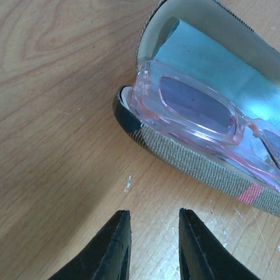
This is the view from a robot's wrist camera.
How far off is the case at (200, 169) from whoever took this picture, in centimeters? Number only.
9.3
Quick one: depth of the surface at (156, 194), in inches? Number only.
5.4
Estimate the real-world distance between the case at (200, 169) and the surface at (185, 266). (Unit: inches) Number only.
1.5
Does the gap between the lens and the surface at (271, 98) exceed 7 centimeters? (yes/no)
yes
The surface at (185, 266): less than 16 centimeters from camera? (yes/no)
yes
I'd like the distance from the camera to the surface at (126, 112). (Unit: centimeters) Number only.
9.1
